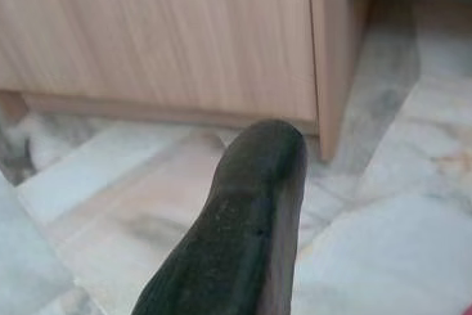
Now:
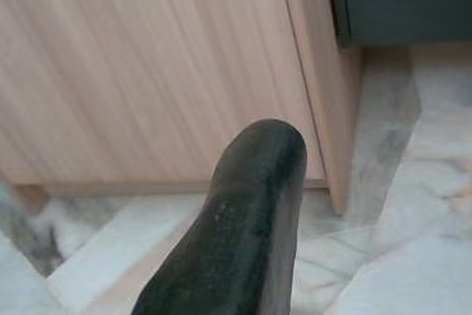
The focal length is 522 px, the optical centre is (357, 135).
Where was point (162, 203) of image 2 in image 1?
[145, 130]
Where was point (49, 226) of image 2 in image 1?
[25, 138]
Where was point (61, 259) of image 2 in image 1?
[33, 170]
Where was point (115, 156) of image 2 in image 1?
[103, 69]
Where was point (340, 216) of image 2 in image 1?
[326, 163]
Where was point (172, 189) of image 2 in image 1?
[158, 115]
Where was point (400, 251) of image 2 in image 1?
[383, 204]
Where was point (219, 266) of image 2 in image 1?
on the gripper
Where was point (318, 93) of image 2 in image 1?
[322, 25]
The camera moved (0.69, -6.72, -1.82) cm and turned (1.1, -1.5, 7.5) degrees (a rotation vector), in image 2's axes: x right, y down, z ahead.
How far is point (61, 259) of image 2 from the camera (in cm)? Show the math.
Same point in image 1: (33, 170)
Lens distortion: small
Corrected for the turn = (33, 170) rotated by (-1.1, 1.5, -7.5) degrees = (59, 220)
Disparity in y = 220 - 259 = -39 px
Pixels from centre = 220 - 135 = 85 px
Depth = (focal length × move down - pixels from centre × move ahead) / disparity = (522 × (-6.72) - 85 × (-1.82)) / (-39) = (-3507.84 - (-154.7)) / (-39) = -3353.14 / (-39) = 86.0 cm
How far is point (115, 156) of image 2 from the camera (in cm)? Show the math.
Same point in image 1: (103, 69)
Lens distortion: small
Corrected for the turn = (103, 69) rotated by (-1.1, 1.5, -7.5) degrees = (114, 112)
Disparity in y = 112 - 156 = -44 px
Pixels from centre = 112 - 135 = -23 px
Depth = (focal length × move down - pixels from centre × move ahead) / disparity = (522 × (-6.72) - (-23) × (-1.82)) / (-44) = (-3507.84 - 41.86) / (-44) = -3549.7 / (-44) = 80.7 cm
